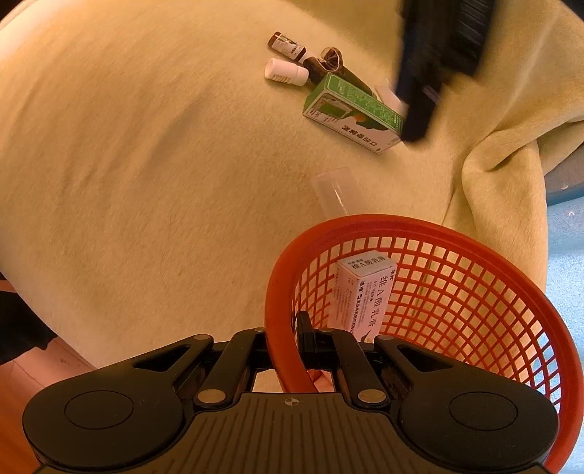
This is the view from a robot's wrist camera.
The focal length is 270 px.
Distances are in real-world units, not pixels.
Euclidean point (x=191, y=322)–point (x=445, y=230) = 8.9 in
point (x=445, y=230) distance from viewpoint = 7.7 in
point (x=368, y=188) depth from viewpoint = 12.5 in
point (x=302, y=251) z distance from camera = 5.5 in
closer to camera (point (x=189, y=209) vs point (x=511, y=230)) = point (x=189, y=209)
true distance point (x=302, y=251) to point (x=511, y=230) = 11.9 in
